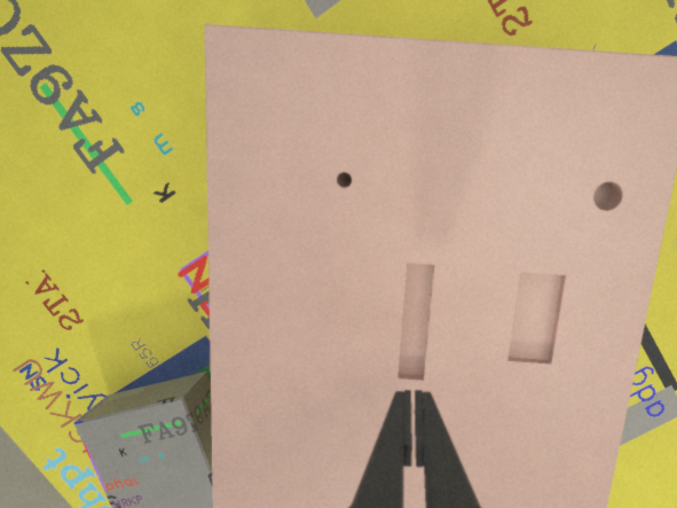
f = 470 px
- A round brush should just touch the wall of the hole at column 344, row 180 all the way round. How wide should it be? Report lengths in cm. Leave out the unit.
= 0.4
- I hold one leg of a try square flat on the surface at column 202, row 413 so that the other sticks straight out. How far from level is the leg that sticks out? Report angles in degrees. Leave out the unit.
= 0
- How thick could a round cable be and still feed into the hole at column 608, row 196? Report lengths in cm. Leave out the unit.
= 0.8
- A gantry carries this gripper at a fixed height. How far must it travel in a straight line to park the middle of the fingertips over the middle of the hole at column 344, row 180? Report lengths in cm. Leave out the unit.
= 6.0
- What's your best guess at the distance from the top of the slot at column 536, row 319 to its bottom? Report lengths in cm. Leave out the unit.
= 0.3
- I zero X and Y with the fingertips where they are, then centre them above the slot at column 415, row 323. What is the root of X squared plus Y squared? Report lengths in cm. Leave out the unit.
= 1.4
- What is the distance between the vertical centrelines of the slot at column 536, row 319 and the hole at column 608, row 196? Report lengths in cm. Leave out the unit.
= 4.1
